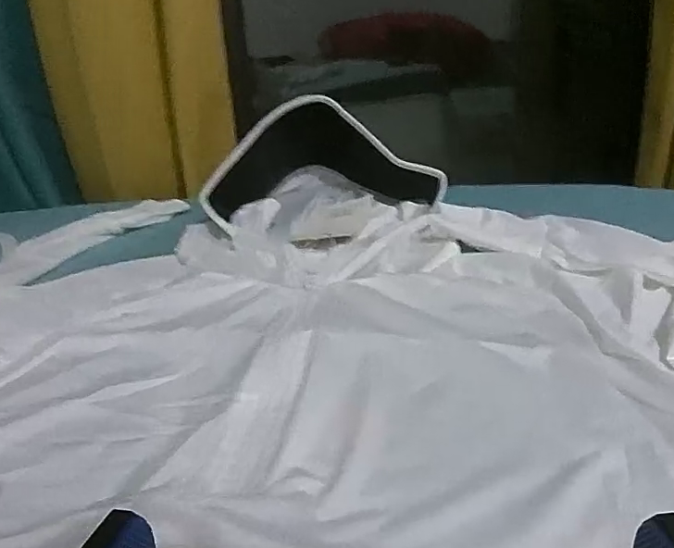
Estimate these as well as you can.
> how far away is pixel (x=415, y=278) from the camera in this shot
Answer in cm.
38.0 cm
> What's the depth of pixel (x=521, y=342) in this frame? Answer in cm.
30.3 cm
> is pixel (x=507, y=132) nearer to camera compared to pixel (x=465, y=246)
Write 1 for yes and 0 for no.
0
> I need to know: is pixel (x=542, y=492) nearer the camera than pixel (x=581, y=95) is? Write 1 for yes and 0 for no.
1
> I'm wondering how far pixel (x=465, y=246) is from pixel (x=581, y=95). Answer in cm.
82.6 cm
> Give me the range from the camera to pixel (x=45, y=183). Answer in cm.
68.3 cm
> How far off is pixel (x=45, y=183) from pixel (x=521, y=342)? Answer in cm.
64.2 cm
